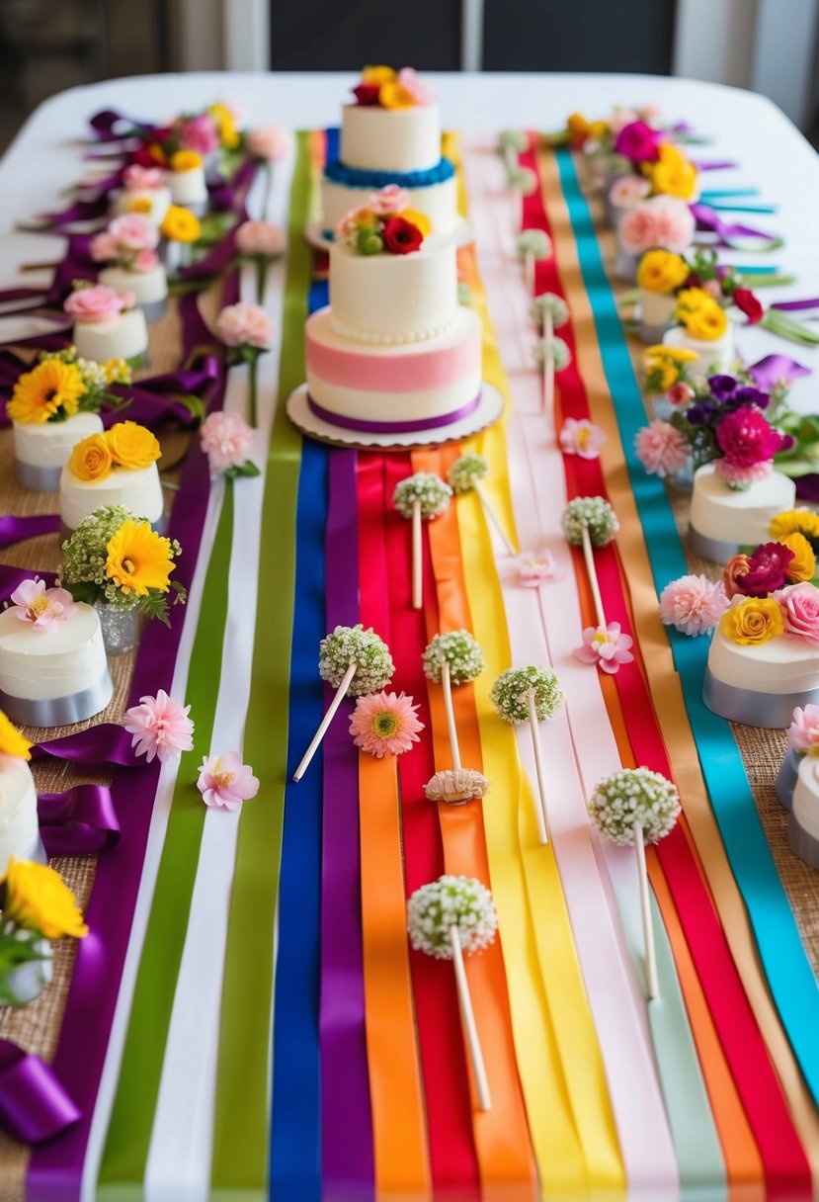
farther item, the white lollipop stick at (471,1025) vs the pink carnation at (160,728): The pink carnation
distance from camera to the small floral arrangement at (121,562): 1.30 m
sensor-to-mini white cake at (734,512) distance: 1.45 m
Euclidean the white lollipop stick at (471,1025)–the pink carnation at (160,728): 0.29 m
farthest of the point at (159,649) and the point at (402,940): The point at (159,649)
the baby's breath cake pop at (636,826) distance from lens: 1.18 m
